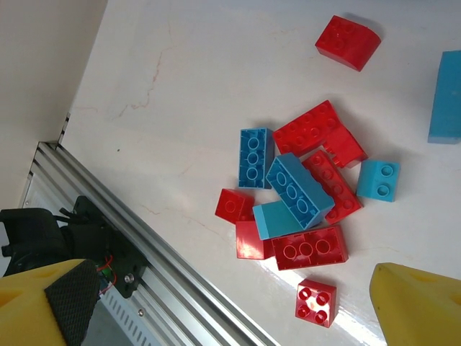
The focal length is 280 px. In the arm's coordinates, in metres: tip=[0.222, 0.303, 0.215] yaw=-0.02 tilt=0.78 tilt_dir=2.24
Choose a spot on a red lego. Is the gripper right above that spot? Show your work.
Red lego: pixel (348, 42)
Spot straight below the gripper: (345, 230)
Offset right in the image ≈ 0.012 m
Offset up in the image ≈ 0.170 m
Image right, in the arm's axes = (cos(yaw), sin(yaw)) = (cos(-0.02), sin(-0.02)) = (1.000, -0.020)
Image up, in the arm's axes = (-sin(yaw), cos(yaw)) = (0.020, 1.000)
Move = offset right × image right + offset up × image up = 0.012 × (1.000, -0.020) + 0.170 × (0.020, 1.000) = (0.015, 0.170) m
Goal = tip + move = (0.222, 0.303) + (0.015, 0.170) = (0.237, 0.473) m
Length of the move = √(0.015² + 0.170²) = 0.171 m
Lined up (within 0.02 m)? 0.171 ≥ 0.02, so no
